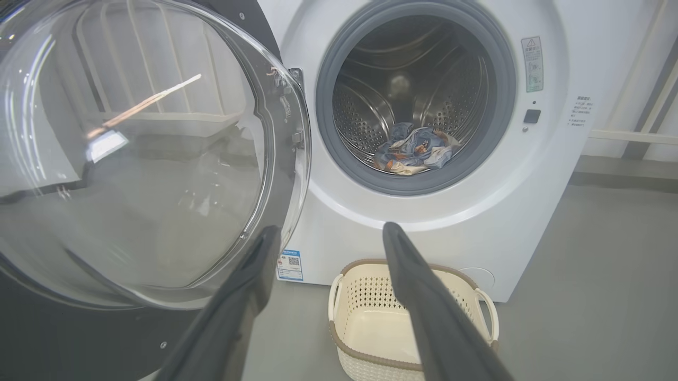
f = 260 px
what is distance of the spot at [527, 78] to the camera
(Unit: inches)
Around 15.0 inches
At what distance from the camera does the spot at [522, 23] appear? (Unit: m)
Around 0.347 meters
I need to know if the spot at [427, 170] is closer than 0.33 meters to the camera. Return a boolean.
False
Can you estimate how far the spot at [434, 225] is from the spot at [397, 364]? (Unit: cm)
Around 25.8 centimeters
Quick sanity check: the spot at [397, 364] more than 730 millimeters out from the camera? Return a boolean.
False
